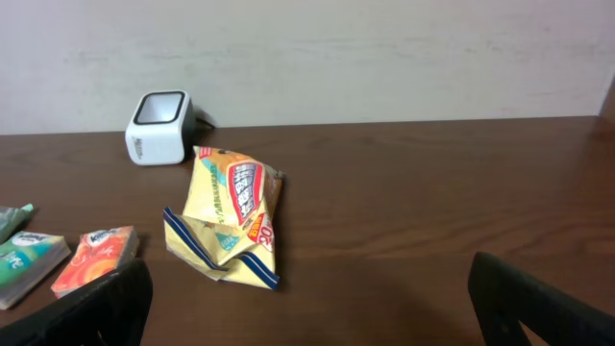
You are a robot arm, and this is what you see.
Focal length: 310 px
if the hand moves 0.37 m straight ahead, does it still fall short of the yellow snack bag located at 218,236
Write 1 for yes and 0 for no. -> 0
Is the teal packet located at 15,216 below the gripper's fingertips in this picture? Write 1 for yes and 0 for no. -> 0.
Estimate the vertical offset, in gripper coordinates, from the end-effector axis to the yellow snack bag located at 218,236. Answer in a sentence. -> For the arm to point straight at the yellow snack bag located at 218,236, its up/down shift in gripper coordinates is 0.101 m down.
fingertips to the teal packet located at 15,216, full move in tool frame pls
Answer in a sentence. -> Using the gripper's own axes, the move from the fingertips to the teal packet located at 15,216 is 0.351 m to the left, 0.134 m down and 0.243 m forward.
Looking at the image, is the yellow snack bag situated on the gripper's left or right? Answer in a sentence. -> To reach the yellow snack bag, the hand has to go left.
